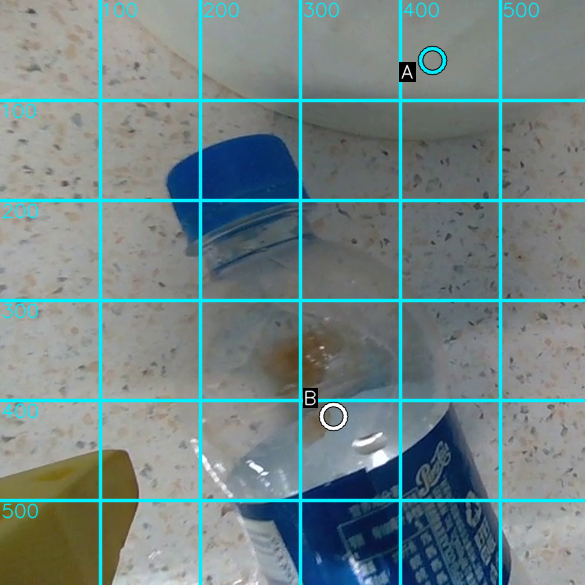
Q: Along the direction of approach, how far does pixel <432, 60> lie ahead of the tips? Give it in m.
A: Looks like 0.040 m.
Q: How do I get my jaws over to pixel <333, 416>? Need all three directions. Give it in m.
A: To get to pixel <333, 416>: 0.007 m left, 0.012 m up and 0.004 m forward.
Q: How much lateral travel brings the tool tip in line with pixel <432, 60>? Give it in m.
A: Maybe 0.013 m right.
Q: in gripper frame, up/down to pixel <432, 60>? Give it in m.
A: A correction of 0.073 m up.
